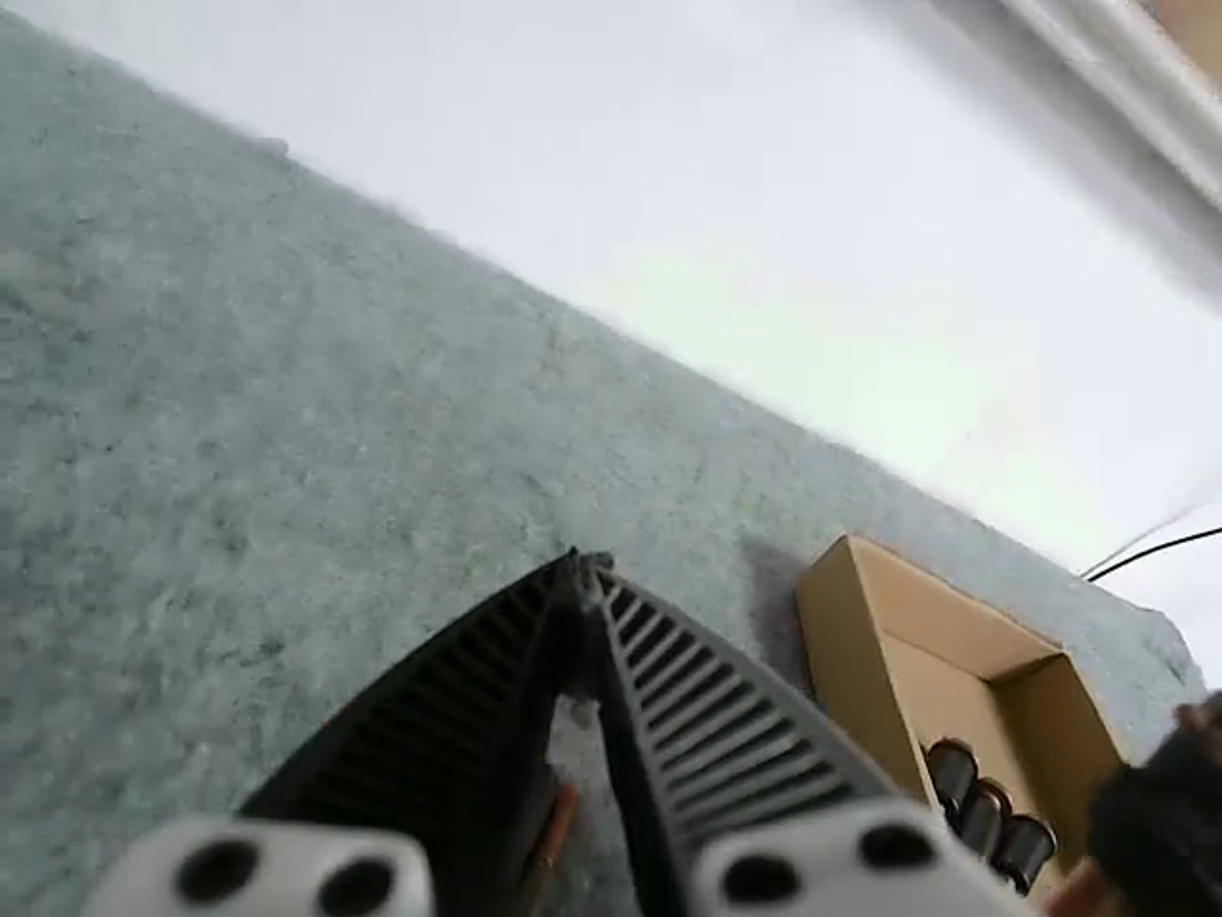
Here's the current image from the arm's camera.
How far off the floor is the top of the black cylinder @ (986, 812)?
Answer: 17 millimetres
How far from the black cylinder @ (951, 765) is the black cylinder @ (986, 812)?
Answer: 21 millimetres
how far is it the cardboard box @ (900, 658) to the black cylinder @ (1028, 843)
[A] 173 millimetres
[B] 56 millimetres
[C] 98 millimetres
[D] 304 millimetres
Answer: [C]
